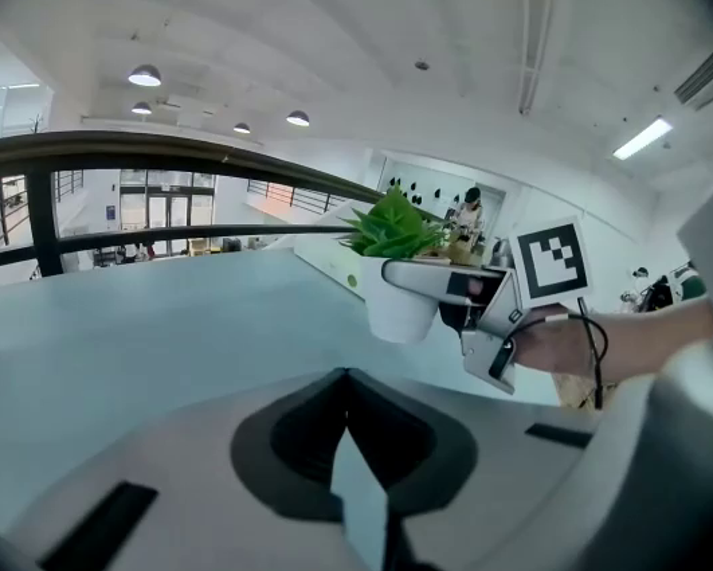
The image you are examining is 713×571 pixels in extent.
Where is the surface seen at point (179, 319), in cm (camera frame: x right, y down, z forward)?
(-24.6, 5.2, 22.3)

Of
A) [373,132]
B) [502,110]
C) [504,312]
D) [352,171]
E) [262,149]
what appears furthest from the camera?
[262,149]

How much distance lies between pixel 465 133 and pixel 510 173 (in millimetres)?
1077

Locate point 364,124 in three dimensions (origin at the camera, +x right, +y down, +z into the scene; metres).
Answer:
(0.237, -3.529, 3.657)

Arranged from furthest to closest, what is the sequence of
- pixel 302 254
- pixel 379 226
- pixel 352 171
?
pixel 352 171 → pixel 302 254 → pixel 379 226

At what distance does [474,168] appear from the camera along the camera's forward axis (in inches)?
118.61

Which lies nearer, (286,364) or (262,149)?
(286,364)

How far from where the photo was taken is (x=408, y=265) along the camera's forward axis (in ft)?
0.62

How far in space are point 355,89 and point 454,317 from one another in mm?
5346

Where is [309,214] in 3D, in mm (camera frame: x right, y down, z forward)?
(-1248, -1905, 5080)

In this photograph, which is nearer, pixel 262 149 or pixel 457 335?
pixel 457 335

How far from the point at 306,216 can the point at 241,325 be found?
17.536 ft

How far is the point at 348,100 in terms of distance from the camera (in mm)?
3578

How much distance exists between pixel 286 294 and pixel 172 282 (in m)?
0.21

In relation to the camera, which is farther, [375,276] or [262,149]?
[262,149]

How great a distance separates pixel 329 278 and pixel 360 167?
4759 mm

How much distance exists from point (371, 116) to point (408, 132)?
3.245 feet

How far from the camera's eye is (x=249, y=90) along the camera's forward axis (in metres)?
3.23

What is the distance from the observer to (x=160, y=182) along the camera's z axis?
155.04 inches

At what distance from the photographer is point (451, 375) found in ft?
0.99

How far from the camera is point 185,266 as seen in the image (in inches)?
13.08

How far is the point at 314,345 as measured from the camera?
278 millimetres

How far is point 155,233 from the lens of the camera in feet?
1.18
